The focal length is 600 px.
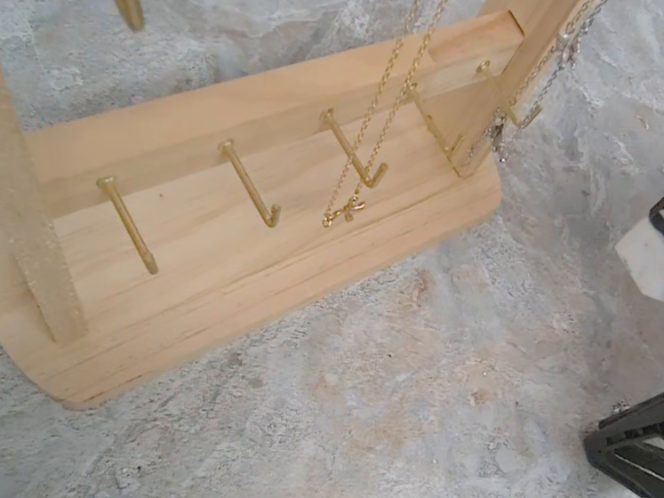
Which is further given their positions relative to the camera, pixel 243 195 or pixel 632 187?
pixel 632 187

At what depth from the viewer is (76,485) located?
230 mm

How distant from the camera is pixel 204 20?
33.7cm

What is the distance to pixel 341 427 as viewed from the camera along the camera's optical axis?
261 mm

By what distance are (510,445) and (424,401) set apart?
0.160 feet

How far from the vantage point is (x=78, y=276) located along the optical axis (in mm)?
256

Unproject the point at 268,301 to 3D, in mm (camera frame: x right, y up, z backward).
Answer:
(-26, -23, -268)

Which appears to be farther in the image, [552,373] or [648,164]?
[648,164]

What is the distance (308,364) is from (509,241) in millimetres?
134

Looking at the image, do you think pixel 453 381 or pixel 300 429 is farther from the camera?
pixel 453 381

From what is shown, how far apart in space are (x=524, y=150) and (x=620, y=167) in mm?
72

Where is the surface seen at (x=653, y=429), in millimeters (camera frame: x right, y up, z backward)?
(148, -77, -247)

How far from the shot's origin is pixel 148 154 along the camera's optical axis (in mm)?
198

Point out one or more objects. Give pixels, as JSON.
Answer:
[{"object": "thin gold chain", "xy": [419, 57]}]

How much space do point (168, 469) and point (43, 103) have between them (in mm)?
162

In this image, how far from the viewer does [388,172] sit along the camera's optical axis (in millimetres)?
306

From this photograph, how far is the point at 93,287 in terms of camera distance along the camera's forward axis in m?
0.255

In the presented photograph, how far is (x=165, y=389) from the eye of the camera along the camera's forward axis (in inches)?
9.98
